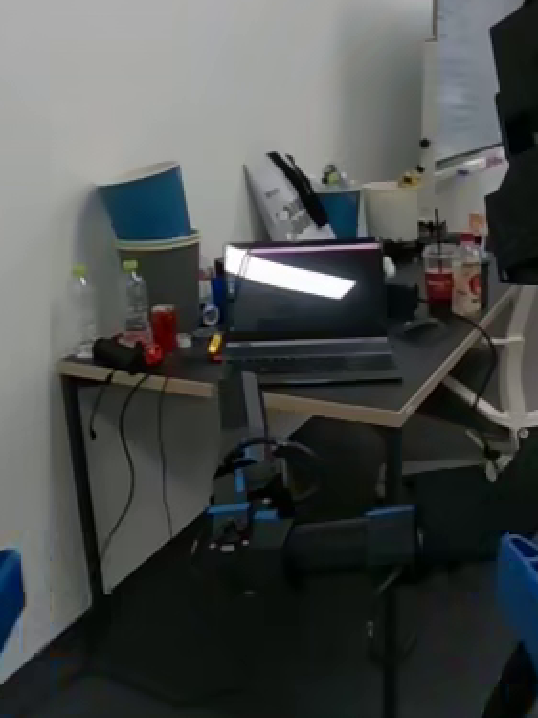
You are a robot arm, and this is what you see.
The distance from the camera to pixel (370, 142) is 124in.
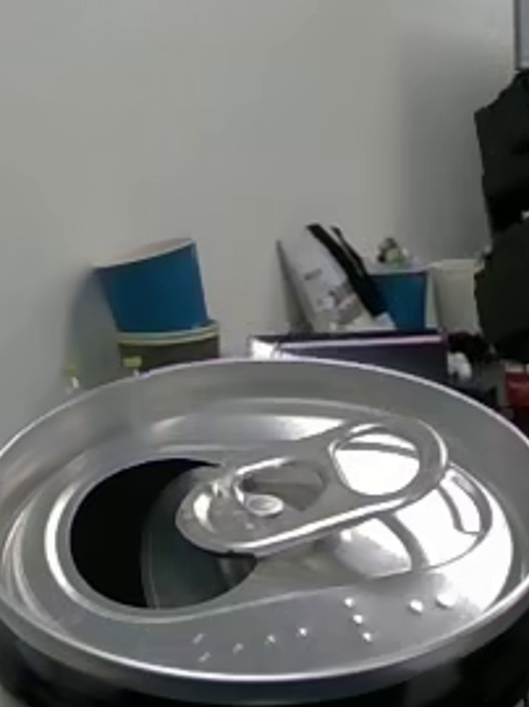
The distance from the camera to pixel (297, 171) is 102in.
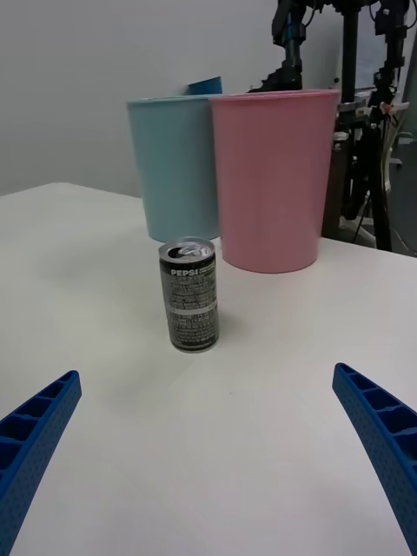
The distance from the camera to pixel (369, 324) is 14in.
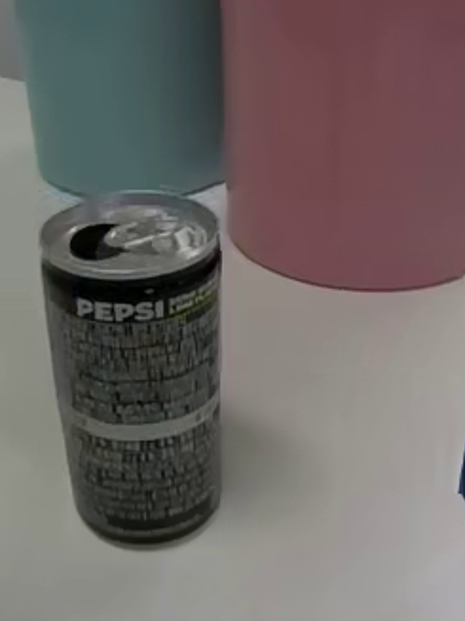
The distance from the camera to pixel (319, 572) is 9in.
